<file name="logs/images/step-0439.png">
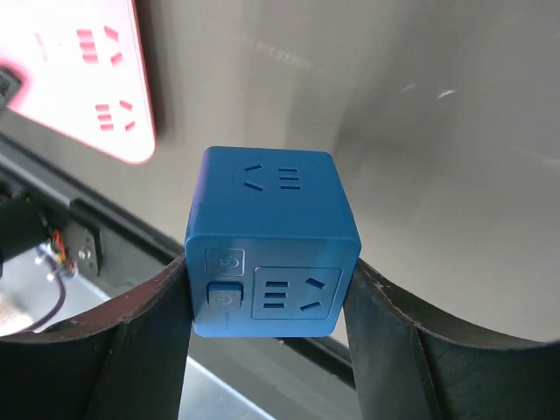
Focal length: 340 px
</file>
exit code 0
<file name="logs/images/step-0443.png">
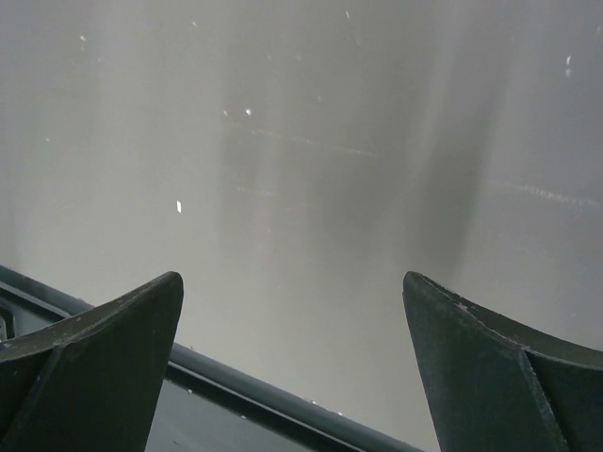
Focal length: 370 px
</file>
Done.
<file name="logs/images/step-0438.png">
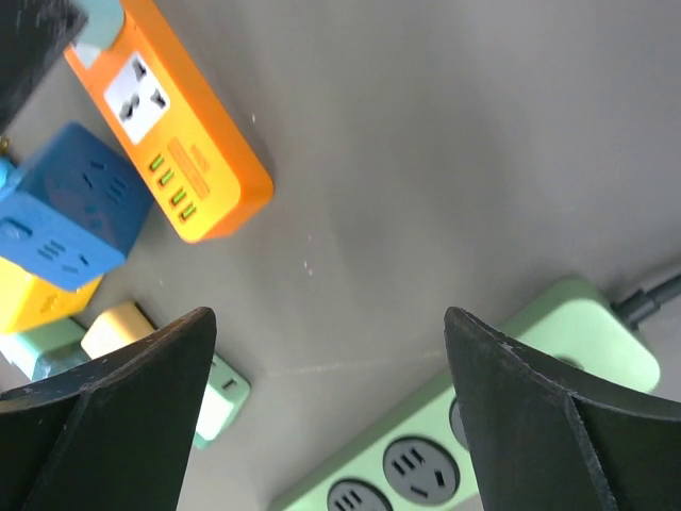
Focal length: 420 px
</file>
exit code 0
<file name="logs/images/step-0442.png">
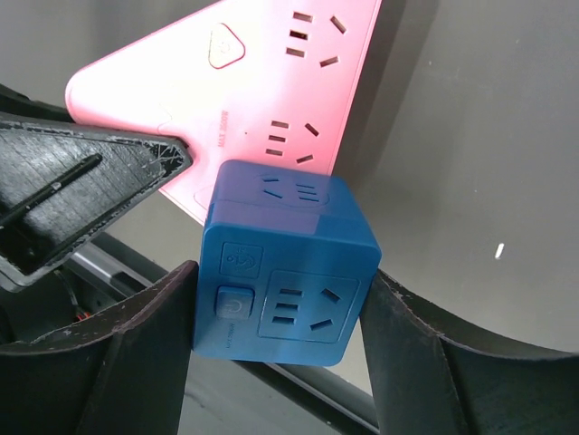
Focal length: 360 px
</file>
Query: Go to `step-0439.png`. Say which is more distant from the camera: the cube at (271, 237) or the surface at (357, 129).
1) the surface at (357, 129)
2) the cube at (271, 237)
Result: 1
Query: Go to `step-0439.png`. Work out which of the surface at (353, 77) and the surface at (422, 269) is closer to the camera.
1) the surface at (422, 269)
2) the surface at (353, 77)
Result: 2
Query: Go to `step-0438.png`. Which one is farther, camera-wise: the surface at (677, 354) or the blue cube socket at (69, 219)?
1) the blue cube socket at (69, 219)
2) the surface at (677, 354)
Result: 1
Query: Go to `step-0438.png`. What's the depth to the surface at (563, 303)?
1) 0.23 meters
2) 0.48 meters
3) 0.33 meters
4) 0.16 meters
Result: 4
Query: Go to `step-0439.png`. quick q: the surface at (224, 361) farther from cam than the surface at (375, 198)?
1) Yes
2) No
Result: 1
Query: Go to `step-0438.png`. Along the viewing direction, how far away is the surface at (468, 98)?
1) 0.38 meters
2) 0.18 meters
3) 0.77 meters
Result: 2
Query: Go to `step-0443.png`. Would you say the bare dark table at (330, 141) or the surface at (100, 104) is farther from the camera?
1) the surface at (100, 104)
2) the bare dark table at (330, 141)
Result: 1
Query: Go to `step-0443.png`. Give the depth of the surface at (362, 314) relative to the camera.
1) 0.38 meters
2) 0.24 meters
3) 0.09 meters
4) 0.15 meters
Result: 2
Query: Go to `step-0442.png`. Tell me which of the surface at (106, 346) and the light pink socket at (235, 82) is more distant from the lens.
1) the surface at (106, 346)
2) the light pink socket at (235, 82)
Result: 2
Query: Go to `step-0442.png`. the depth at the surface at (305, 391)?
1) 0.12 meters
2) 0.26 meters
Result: 2
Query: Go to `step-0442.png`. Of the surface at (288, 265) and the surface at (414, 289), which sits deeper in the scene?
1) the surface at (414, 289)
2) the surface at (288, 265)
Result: 1
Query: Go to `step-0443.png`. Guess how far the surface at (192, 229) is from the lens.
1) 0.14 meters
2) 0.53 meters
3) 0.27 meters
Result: 3
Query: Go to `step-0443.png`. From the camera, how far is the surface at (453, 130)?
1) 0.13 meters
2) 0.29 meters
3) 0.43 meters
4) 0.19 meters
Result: 4
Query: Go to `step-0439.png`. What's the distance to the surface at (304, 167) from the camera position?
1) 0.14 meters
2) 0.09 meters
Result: 1
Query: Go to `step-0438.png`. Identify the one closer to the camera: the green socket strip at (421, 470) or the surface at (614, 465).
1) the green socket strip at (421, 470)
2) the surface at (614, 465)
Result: 2
